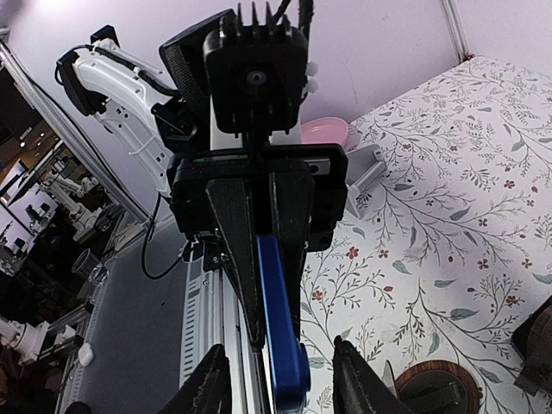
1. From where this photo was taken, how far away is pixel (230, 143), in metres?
~0.160 m
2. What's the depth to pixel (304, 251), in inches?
~4.9 in
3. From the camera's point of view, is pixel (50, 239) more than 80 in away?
Yes
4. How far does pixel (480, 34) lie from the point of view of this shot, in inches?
~21.0 in
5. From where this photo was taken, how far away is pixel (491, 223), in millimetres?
~301 mm
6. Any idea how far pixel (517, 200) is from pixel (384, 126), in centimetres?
~33.3 cm
